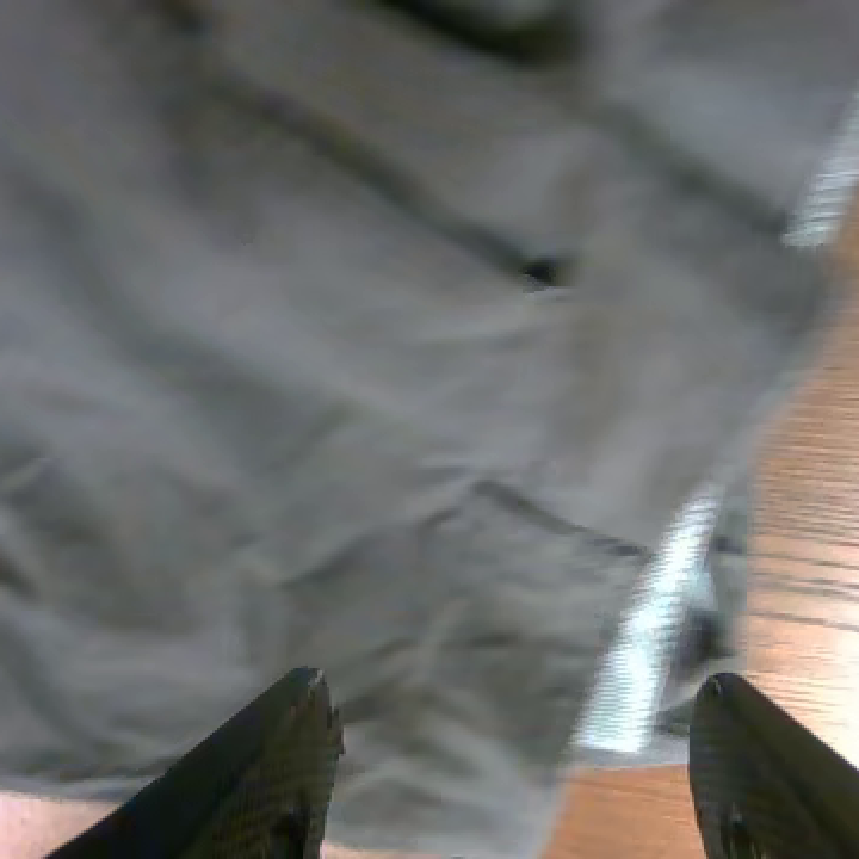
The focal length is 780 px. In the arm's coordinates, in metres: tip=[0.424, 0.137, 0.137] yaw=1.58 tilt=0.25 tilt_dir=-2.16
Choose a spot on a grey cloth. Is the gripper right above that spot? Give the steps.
Grey cloth: pixel (344, 306)
Going straight down, the gripper lands at: (590, 477)
Offset right in the image ~ -0.052 m
Offset up in the image ~ 0.038 m
Image right, in the arm's axes = (cos(yaw), sin(yaw)) = (cos(1.58), sin(1.58)) = (-0.009, 1.000)
Image up, in the arm's axes = (-sin(yaw), cos(yaw)) = (-1.000, -0.009)
Move = offset right * image right + offset up * image up = -0.052 * (-0.009, 1.000) + 0.038 * (-1.000, -0.009) = (-0.038, -0.052) m
New position = tip + move = (0.424, 0.137) + (-0.038, -0.052) = (0.386, 0.085) m
Distance to move = sqrt((-0.038)**2 + (-0.052)**2) = 0.064 m
Lined up (within 0.02 m)? 0.064 >= 0.02, so no
